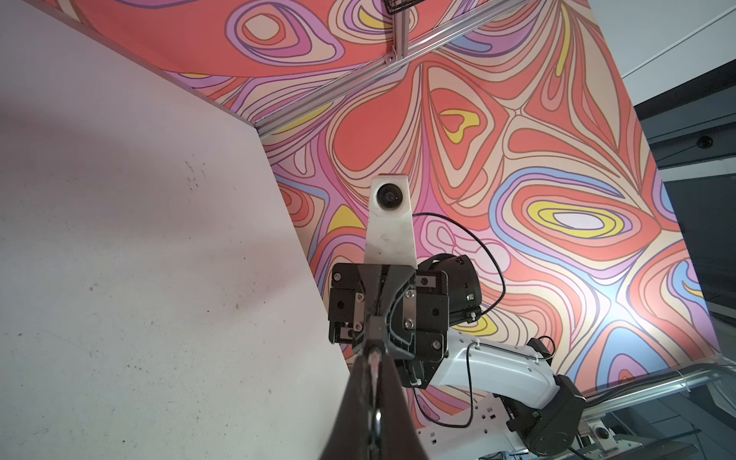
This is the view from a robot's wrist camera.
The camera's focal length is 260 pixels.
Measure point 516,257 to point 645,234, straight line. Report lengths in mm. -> 320 millimeters
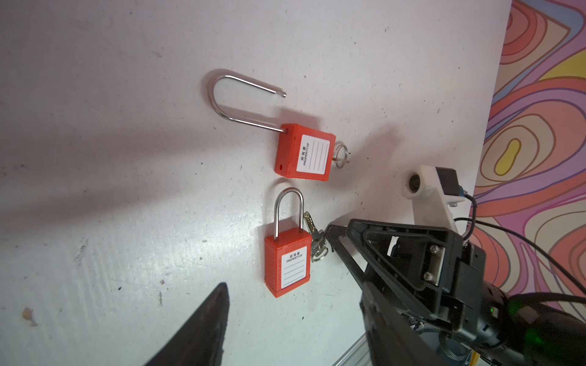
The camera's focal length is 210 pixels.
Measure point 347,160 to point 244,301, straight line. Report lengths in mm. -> 164 millimeters
